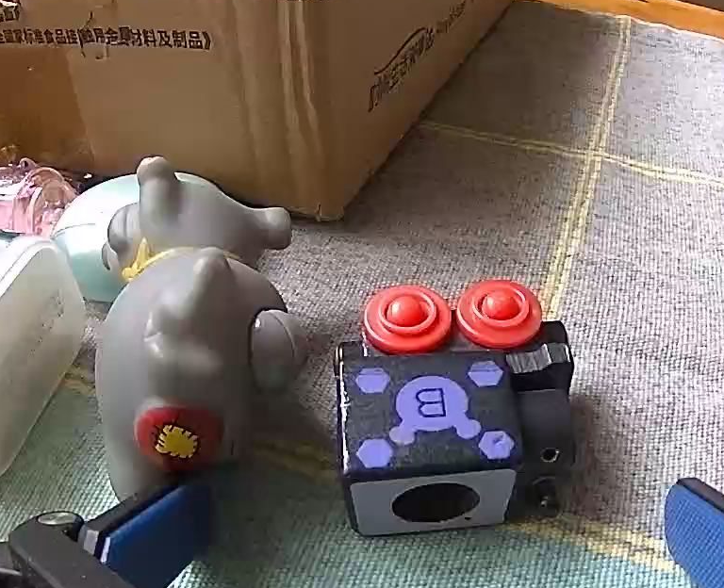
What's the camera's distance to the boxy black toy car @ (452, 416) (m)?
around 0.135 metres
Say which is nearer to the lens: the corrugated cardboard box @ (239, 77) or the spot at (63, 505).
the spot at (63, 505)
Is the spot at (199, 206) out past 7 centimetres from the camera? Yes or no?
yes
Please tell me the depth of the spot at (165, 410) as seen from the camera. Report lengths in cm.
around 12.2 centimetres
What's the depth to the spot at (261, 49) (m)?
around 0.183 metres
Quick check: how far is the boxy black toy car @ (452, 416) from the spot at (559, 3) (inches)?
around 12.6 inches
